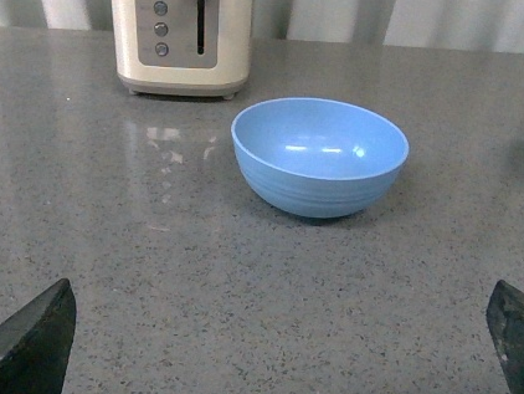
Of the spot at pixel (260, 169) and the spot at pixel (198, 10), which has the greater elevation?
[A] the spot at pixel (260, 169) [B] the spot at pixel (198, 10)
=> B
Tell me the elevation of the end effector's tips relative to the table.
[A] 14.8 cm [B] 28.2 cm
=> A
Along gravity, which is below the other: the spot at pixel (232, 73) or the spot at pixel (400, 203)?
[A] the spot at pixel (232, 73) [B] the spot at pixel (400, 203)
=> B
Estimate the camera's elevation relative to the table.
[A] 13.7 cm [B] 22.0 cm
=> B
